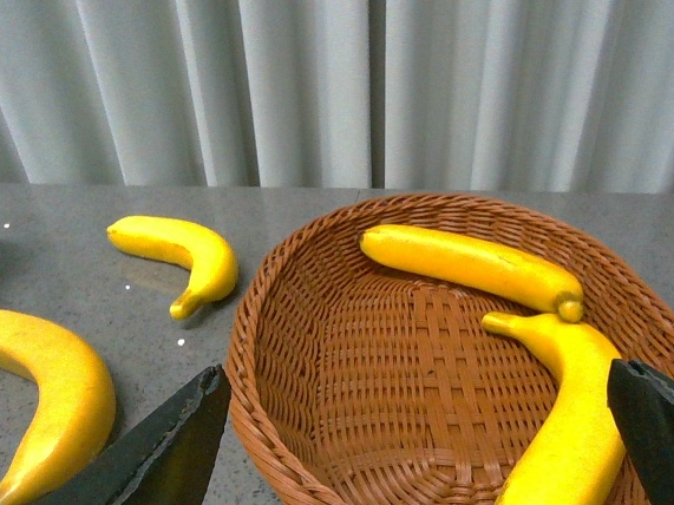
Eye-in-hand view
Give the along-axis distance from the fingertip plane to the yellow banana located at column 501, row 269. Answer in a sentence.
Moving straight along its axis, the tool tip reaches the level of the yellow banana located at column 501, row 269 after 233 millimeters.
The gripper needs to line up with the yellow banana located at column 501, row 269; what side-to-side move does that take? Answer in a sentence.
The left/right gap between the gripper fingers and the yellow banana located at column 501, row 269 measures 93 millimeters to the right.
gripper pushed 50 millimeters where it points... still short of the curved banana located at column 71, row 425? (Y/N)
Y.
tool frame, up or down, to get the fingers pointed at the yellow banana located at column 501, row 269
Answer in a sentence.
In the gripper's frame, the vertical direction toward the yellow banana located at column 501, row 269 is down.
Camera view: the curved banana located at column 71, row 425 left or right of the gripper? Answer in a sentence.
Compared with the jaws, the curved banana located at column 71, row 425 is off to the left.
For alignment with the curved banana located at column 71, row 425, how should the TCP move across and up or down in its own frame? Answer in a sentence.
The sideways and vertical offset from the gripper's axis to the curved banana located at column 71, row 425 is 163 millimeters to the left and 124 millimeters down.
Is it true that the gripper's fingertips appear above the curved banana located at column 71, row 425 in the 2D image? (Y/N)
Y.
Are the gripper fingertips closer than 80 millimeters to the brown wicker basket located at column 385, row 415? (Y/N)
N.
